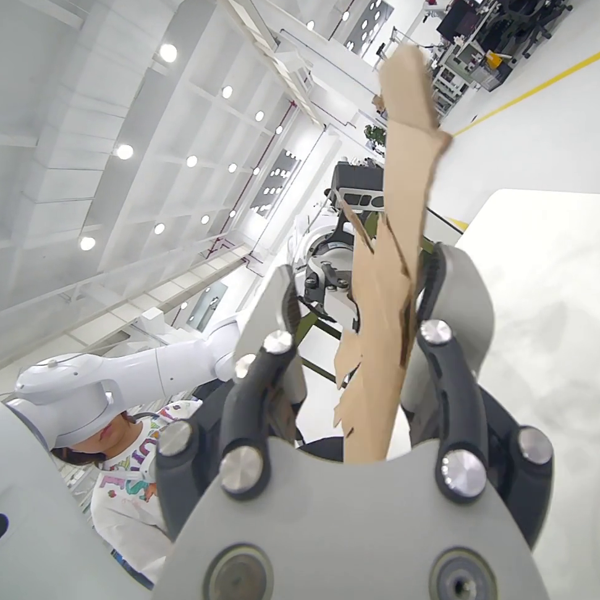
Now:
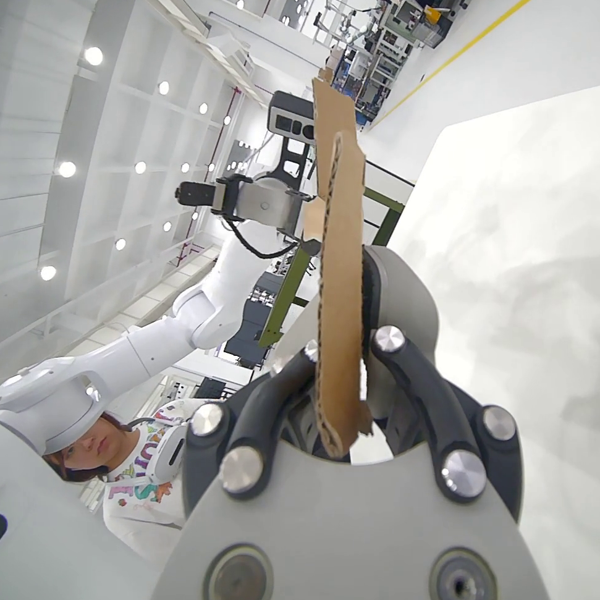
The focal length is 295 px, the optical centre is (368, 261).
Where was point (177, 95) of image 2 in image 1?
[238, 100]
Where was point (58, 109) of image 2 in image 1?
[127, 96]
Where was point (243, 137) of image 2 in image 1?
[291, 147]
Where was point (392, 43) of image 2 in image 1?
[449, 81]
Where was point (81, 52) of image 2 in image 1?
[157, 48]
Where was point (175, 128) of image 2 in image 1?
[230, 130]
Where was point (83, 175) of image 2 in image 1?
[138, 160]
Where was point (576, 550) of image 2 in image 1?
out of view
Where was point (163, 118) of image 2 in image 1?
[221, 119]
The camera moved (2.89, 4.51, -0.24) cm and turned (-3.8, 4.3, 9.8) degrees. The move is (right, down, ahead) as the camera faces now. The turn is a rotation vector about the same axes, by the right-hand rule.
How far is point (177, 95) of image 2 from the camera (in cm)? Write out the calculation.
In image 1: (238, 100)
Lens distortion: too large to triangulate
Estimated depth ~ 447.3 cm
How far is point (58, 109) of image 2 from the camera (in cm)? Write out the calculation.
In image 1: (127, 96)
Lens distortion: too large to triangulate
Estimated depth ~ 306.8 cm
